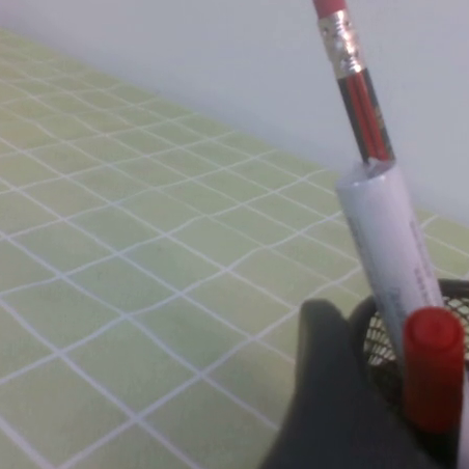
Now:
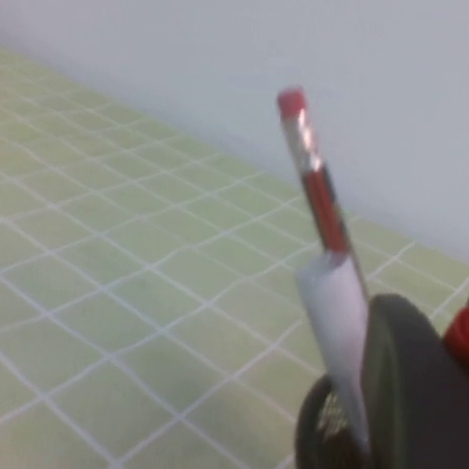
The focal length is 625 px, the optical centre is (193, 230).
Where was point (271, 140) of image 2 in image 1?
[286, 117]
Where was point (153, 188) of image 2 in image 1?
[166, 162]
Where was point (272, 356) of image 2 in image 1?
[294, 319]
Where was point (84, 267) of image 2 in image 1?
[98, 233]
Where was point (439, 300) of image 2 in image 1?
[463, 271]
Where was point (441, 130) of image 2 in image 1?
[463, 99]
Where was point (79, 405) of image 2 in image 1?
[96, 362]
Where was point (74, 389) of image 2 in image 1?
[90, 347]
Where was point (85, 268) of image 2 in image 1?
[99, 234]
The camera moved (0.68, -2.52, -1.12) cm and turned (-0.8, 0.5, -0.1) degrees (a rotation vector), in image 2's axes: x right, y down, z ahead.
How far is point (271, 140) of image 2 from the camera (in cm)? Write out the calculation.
In image 1: (286, 117)
Lens distortion: small
Corrected for the turn = (286, 117) rotated by (0.8, -0.5, 0.1) degrees = (281, 108)
Shift in y = 108 - 140 = -32 px
Pixels from centre = 108 - 230 = -122 px
Depth = (focal length * move down - pixels from centre * move ahead) / shift = (625 * (-2.52) - (-122) * (-1.12)) / (-32) = (-1575 - 136.64) / (-32) = -1711.64 / (-32) = 53.5 cm
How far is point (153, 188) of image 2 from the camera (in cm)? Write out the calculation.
In image 1: (166, 162)
Lens distortion: small
Corrected for the turn = (166, 162) rotated by (0.8, -0.5, 0.1) degrees = (161, 153)
Shift in y = 153 - 188 = -35 px
Pixels from centre = 153 - 230 = -77 px
Depth = (focal length * move down - pixels from centre * move ahead) / shift = (625 * (-2.52) - (-77) * (-1.12)) / (-35) = (-1575 - 86.24) / (-35) = -1661.24 / (-35) = 47.5 cm
